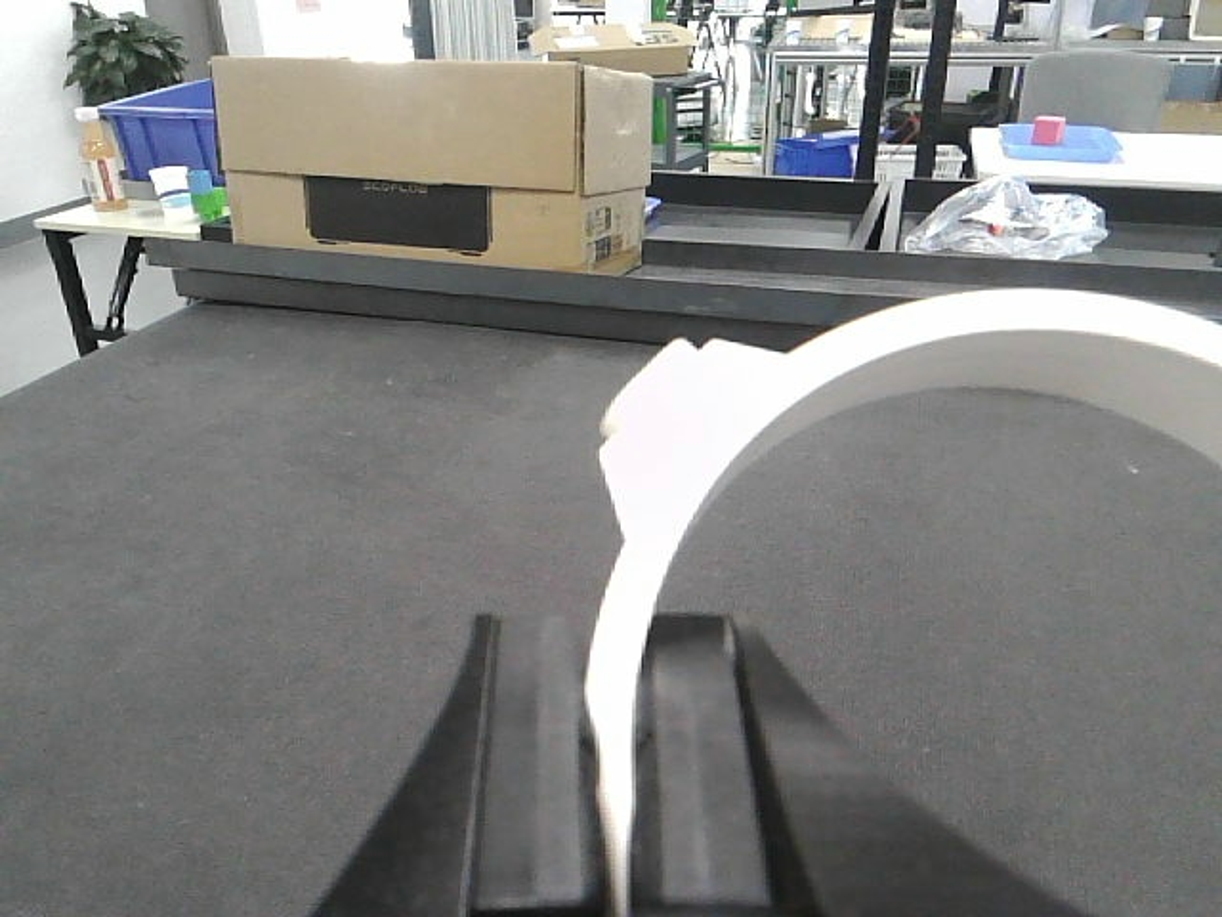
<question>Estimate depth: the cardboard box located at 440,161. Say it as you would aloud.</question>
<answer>forty-two inches</answer>
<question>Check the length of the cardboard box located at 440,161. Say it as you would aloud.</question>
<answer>twenty-one inches</answer>
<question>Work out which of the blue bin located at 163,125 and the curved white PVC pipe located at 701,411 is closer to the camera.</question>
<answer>the curved white PVC pipe</answer>
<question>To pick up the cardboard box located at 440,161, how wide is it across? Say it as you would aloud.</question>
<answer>nine inches</answer>
